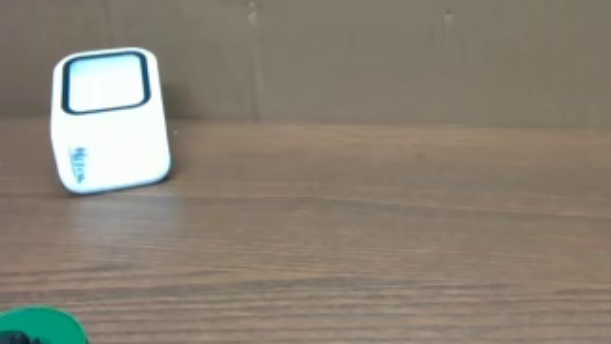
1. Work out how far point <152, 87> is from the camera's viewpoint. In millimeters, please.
550
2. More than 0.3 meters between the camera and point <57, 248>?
Yes.
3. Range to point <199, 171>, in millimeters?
564
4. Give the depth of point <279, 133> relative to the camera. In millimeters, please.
628
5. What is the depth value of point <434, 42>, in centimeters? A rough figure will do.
59
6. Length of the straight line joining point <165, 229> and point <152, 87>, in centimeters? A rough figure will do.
14
